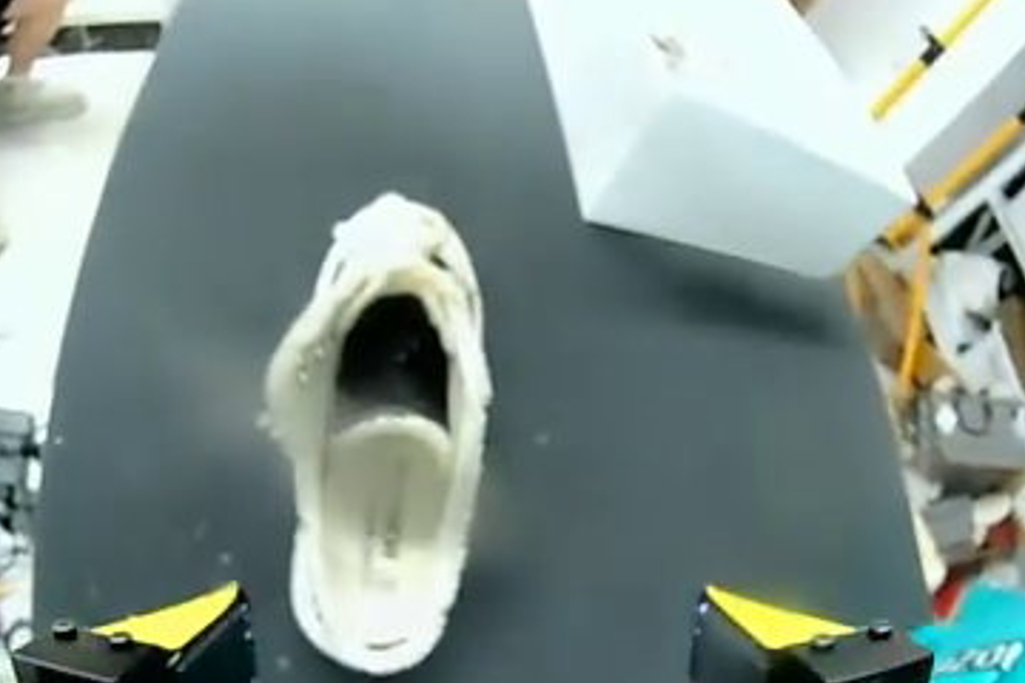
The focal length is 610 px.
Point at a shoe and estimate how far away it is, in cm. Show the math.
Pixel: (380, 377)
Opposite edges: (274, 433), (482, 433)
Size in pixels = 482 − 274 = 208 px
True size ≈ 9.1 cm
Depth = focal length × true size / size in pixels = 610 × 9.1 / 208 = 26.7 cm
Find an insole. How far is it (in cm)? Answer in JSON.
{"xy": [385, 462], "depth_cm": 27.5}
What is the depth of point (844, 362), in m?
0.502
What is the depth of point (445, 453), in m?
0.269
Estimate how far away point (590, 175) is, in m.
0.453
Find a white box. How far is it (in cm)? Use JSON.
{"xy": [721, 135], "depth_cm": 37.3}
